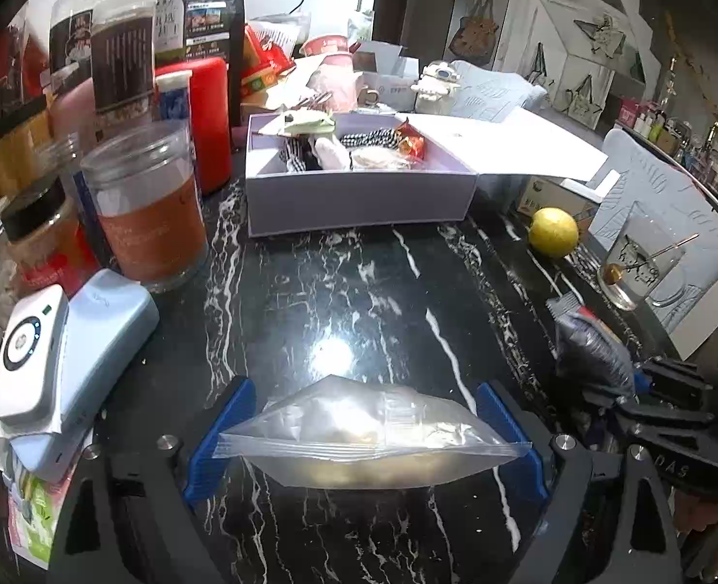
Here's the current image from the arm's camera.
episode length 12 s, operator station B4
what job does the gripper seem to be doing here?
picking up or moving a clear plastic packet
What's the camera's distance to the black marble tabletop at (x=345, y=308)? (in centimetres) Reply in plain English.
Close to 20.8 cm.
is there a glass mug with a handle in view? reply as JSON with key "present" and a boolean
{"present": true}
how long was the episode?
12 s
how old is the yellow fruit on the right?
can't tell from a photo
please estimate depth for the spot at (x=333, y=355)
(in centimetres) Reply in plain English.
The camera is 18.1 cm from the spot at (x=333, y=355).
